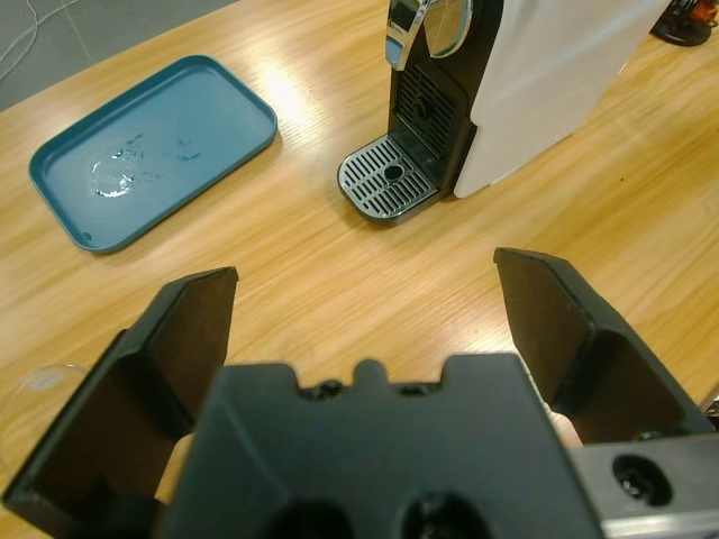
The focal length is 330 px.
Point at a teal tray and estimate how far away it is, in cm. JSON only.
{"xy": [151, 146], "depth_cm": 35.9}
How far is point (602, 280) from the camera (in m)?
0.31
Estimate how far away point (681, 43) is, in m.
0.42
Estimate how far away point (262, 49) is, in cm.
41.4
